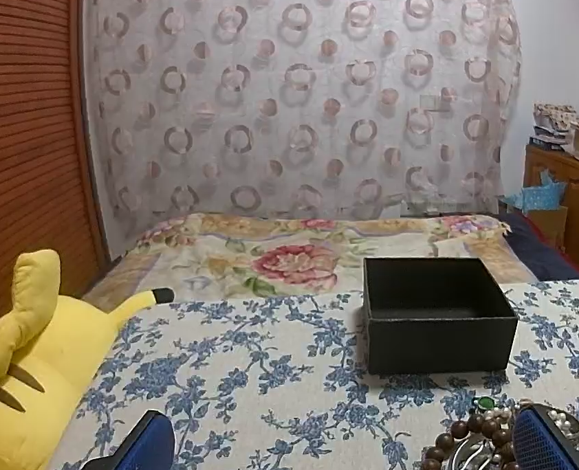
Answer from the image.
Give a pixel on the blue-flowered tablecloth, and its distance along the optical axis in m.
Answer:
[277, 444], 0.28 metres
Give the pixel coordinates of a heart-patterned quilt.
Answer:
no heart-patterned quilt in this image
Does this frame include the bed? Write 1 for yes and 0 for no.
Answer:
1
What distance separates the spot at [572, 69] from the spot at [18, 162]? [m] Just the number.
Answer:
2.67
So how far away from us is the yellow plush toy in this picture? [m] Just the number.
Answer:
0.48
